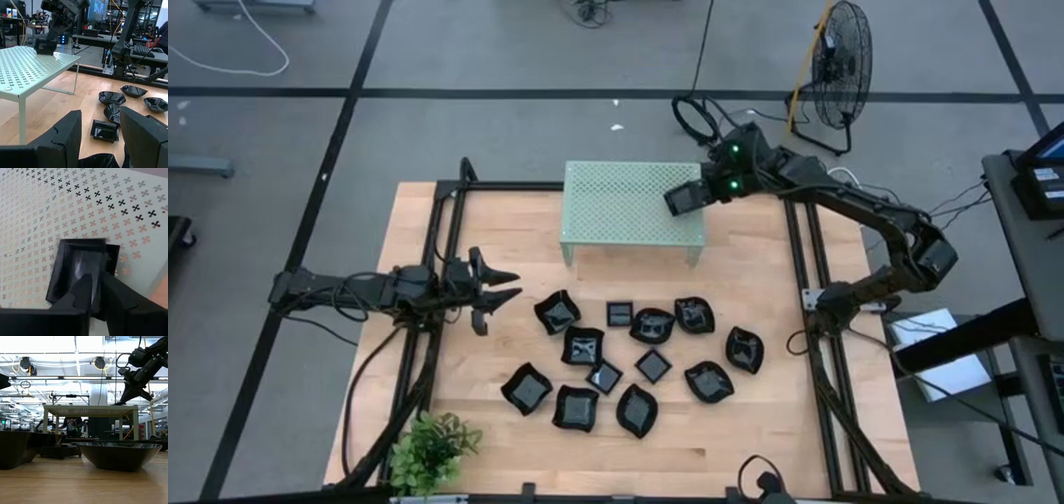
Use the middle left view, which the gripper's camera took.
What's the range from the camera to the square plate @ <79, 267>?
Roughly 12.3 cm.
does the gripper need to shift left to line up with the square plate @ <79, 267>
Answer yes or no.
Yes.
